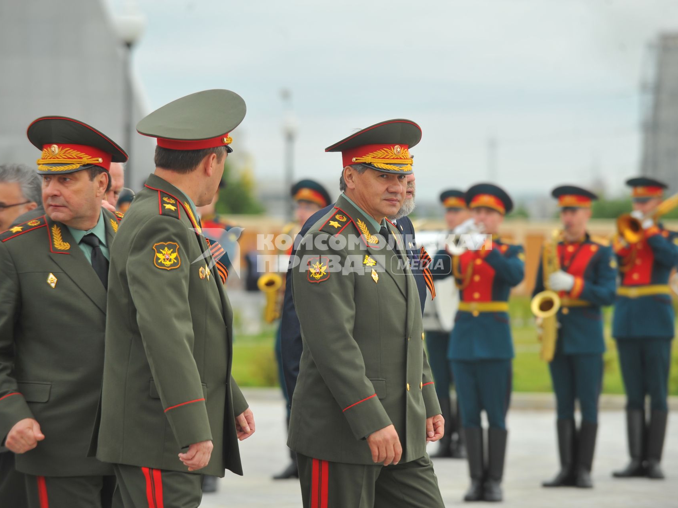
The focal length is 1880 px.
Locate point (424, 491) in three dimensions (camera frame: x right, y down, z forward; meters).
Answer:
(0.34, 0.93, 7.41)

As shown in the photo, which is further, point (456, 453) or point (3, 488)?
point (456, 453)

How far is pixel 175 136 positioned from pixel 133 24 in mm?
16544

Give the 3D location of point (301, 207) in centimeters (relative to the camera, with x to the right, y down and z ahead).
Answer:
(-34, -42, 1688)

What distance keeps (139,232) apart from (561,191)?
31.0 feet

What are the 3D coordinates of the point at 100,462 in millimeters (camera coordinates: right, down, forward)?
(-913, 797, 7211)

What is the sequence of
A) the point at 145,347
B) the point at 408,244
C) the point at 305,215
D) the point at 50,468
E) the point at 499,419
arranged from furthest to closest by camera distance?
the point at 305,215, the point at 499,419, the point at 408,244, the point at 50,468, the point at 145,347

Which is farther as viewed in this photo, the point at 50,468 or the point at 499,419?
the point at 499,419

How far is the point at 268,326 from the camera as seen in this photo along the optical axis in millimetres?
37844

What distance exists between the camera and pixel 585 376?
588 inches

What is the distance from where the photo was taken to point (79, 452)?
7184 mm

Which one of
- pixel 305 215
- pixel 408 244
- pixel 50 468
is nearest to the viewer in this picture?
pixel 50 468

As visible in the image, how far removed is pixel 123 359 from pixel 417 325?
1629 mm

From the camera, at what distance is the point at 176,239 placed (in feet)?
20.7

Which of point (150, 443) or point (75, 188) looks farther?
point (75, 188)

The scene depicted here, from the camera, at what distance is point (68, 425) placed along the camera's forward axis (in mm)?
7227

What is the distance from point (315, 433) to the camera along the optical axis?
7285 mm

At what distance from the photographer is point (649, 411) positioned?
16343 millimetres

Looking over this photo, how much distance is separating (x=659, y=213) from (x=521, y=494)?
3.27 meters

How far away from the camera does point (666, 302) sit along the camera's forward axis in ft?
52.7

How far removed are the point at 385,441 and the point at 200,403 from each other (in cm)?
101

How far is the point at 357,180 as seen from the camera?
25.2 feet

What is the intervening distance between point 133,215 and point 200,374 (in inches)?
23.2
